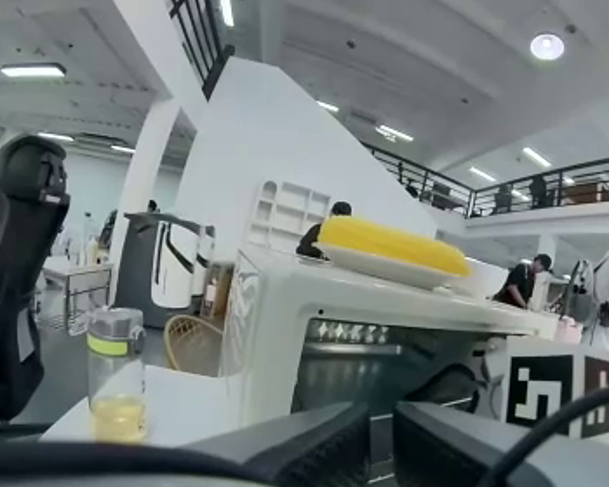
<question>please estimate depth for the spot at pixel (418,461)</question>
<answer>0.2 ft</answer>
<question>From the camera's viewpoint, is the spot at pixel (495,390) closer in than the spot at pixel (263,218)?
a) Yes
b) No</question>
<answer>a</answer>
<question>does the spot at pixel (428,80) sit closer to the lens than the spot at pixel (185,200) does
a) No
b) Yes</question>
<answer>a</answer>
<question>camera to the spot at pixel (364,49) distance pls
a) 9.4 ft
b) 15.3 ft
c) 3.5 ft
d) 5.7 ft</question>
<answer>b</answer>
